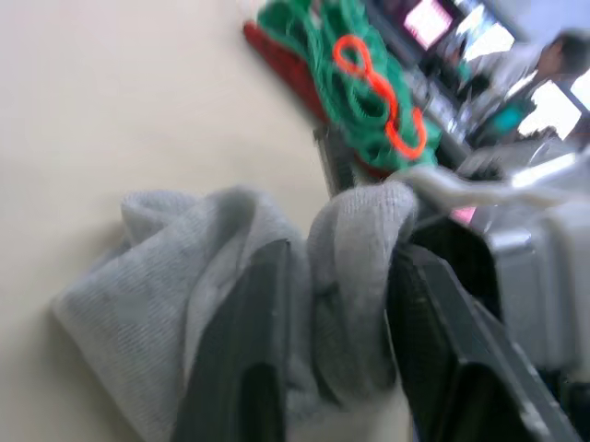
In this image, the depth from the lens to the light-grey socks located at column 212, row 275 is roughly 10 centimeters.
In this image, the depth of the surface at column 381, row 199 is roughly 8 centimeters.
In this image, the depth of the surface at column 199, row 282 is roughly 9 centimeters.
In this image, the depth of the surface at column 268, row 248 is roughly 8 centimeters.
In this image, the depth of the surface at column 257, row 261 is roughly 8 centimeters.
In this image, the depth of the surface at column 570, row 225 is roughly 8 centimeters.
